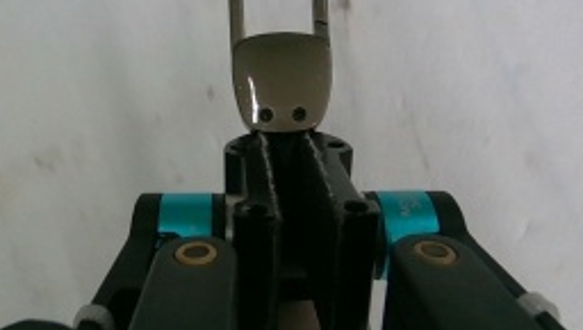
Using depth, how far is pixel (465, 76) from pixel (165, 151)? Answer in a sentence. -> Measured point to point, pixel (465, 76) and pixel (165, 151) are 101 mm apart.
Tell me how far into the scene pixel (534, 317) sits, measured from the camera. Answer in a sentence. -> The range from the camera to pixel (534, 317) is 68 mm.
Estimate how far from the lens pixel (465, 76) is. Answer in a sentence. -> The camera is separated from pixel (465, 76) by 170 mm.
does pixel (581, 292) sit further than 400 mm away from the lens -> no
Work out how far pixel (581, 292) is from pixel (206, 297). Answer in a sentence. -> The direct distance between pixel (581, 292) and pixel (206, 297) works out to 148 mm.
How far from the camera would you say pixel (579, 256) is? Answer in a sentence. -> In camera coordinates, pixel (579, 256) has a depth of 169 mm.
